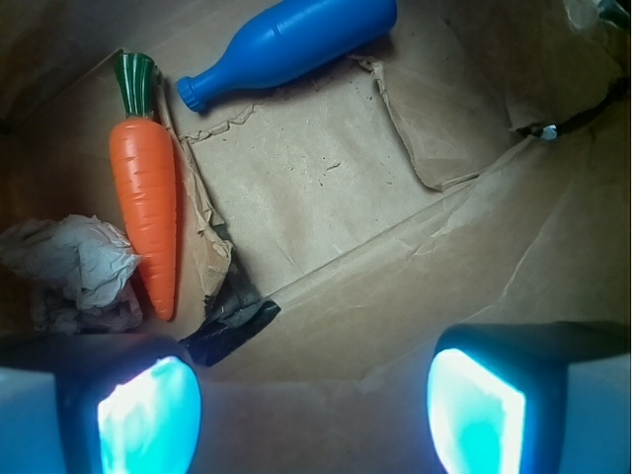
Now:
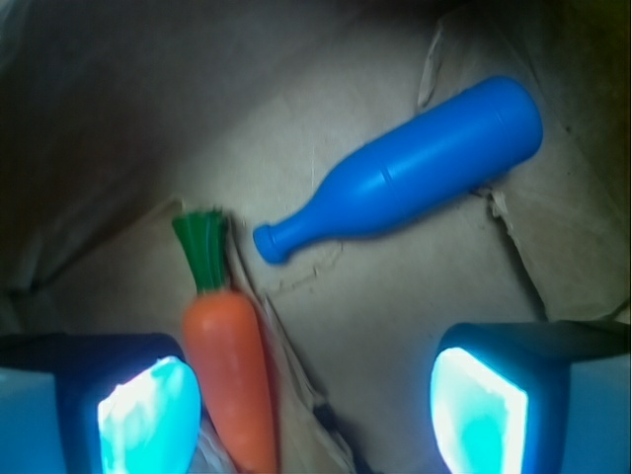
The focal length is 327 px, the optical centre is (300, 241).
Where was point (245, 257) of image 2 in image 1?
[173, 110]
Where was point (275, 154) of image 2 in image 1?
[206, 32]
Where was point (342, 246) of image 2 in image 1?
[252, 106]
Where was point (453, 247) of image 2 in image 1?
[343, 110]
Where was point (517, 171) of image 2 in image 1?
[401, 53]
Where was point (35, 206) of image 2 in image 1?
[18, 55]
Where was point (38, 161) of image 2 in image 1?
[26, 17]
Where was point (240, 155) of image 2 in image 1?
[179, 32]
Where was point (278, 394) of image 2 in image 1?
[185, 214]
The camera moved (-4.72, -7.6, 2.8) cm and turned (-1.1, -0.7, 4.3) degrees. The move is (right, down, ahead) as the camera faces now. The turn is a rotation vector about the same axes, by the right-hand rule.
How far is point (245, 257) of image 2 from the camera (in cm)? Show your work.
Match in image 1: (173, 110)
Lens distortion: small
With the camera's turn undone = (173, 110) rotated by (1.1, 0.7, -4.3) degrees = (167, 113)
Shift in y = 113 - 257 = -144 px
Pixels from centre = 113 - 241 = -128 px
Depth = (focal length * move down - pixels from centre * move ahead) / shift = (327 * (-7.6) - (-128) * 2.8) / (-144) = (-2485.2 - (-358.4)) / (-144) = -2126.8 / (-144) = 14.8 cm
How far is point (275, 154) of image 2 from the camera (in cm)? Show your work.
Match in image 1: (206, 32)
Lens distortion: too large to triangulate
Depth ~ 14.4 cm
